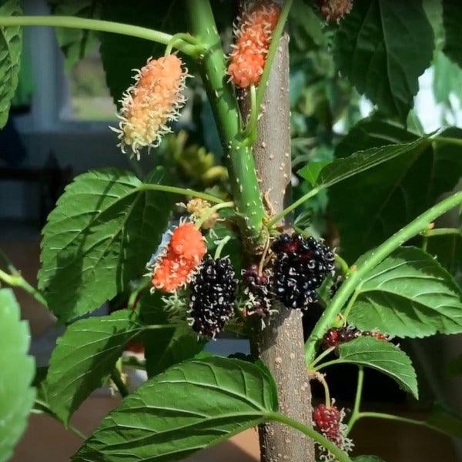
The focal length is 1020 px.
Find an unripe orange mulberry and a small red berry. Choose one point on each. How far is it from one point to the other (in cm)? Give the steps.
Unripe orange mulberry: at (152, 103), depth ≈ 26.4 cm
Small red berry: at (332, 427), depth ≈ 33.1 cm
Gap in the image plane ≈ 11.0 cm
Depth gap = 33.1 - 26.4 = 6.7 cm
Distance = √(gap in the image plane² + depth gap²) = √(11.0² + 6.7²) = 12.9 cm
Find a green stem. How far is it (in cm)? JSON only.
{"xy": [310, 435], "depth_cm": 29.5}
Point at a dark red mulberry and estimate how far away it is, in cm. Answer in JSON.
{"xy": [212, 296], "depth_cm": 28.0}
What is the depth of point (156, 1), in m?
0.381
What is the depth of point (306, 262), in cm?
28.1
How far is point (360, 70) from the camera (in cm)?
37.2
